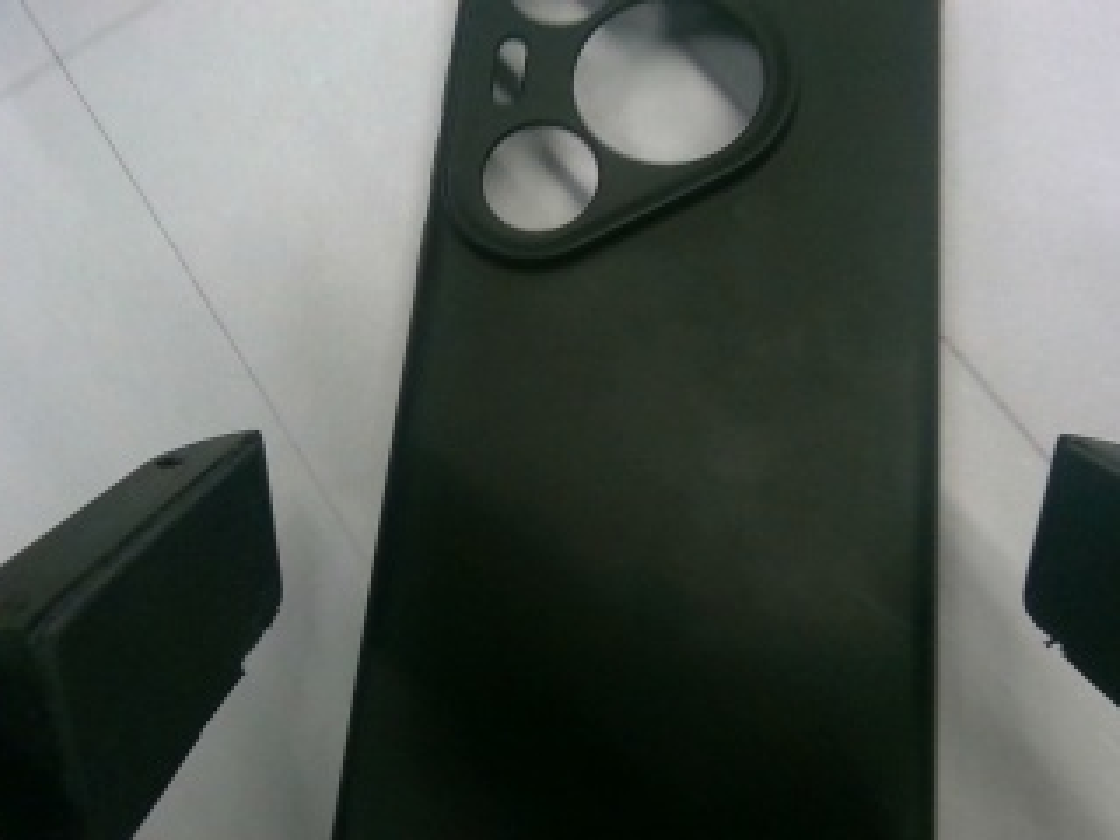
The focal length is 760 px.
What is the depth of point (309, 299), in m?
0.125
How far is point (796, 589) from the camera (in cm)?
10.3
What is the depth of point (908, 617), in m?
0.101
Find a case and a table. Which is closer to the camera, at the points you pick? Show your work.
Case: pixel (680, 456), depth ~ 10.7 cm
Table: pixel (50, 264), depth ~ 13.0 cm
Compare the depths: 10.7 < 13.0
Closer to the camera: case
